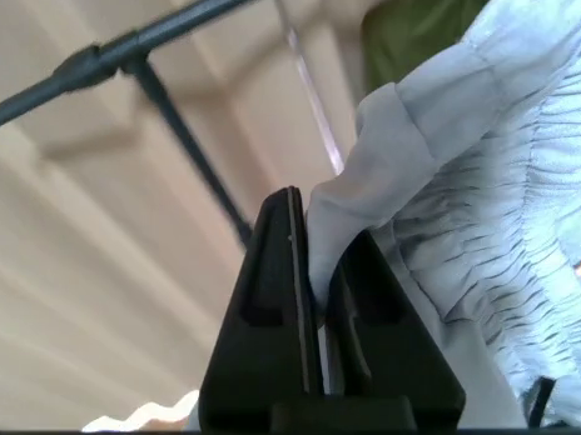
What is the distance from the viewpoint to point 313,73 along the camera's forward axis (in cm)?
61.0

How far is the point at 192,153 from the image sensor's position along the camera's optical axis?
477 mm

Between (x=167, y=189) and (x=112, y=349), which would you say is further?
(x=112, y=349)

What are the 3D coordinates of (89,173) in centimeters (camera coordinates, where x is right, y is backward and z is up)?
(-32.9, -65.8, 7.3)

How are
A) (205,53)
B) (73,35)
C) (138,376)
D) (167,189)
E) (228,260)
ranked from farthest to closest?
(138,376)
(228,260)
(167,189)
(205,53)
(73,35)

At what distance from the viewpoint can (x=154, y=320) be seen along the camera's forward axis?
1.01m

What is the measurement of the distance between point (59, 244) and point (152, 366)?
0.50 m

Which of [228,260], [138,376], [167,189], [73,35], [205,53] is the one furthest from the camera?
[138,376]

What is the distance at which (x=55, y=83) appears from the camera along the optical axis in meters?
0.40

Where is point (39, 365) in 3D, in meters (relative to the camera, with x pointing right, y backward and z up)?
(-0.659, -1.041, -0.389)

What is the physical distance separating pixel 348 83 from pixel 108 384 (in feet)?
3.50

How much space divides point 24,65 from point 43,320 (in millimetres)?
606

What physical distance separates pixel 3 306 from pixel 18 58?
57.6cm

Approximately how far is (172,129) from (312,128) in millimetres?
288

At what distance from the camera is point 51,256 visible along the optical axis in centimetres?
78.9

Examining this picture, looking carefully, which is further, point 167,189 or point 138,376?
point 138,376

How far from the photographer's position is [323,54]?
58.7 centimetres

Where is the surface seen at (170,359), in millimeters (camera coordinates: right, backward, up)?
(-334, -1124, -395)

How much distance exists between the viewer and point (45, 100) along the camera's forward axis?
1.345ft

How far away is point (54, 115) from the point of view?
59.1cm

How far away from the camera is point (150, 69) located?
411 millimetres

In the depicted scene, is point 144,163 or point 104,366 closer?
point 144,163

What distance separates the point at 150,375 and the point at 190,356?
0.13m
